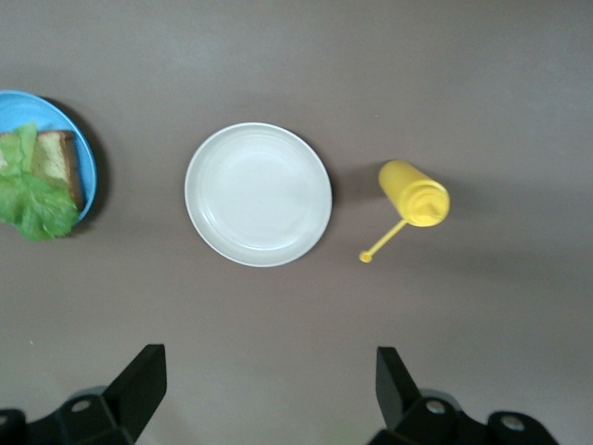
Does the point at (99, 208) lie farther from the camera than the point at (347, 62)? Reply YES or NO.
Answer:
YES
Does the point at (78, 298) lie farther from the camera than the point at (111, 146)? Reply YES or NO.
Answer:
YES
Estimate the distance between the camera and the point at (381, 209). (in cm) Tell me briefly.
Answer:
Its depth is about 49.6 cm.
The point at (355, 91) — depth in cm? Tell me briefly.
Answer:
Roughly 45.2 cm from the viewpoint.
